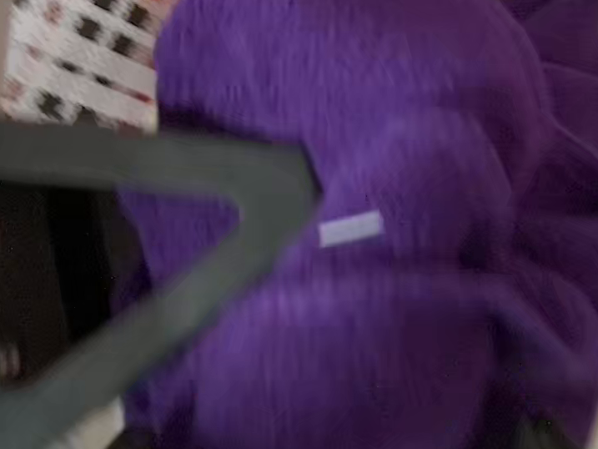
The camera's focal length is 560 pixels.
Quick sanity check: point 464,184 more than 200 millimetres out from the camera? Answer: nope
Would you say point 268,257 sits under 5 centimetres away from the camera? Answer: nope
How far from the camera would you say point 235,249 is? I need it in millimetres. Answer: roughly 100 millimetres
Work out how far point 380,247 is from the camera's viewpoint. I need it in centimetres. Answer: roughly 8.6 centimetres
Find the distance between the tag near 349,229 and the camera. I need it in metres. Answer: roughly 0.088 metres
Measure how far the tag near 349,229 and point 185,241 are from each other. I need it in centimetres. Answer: roughly 3.6 centimetres
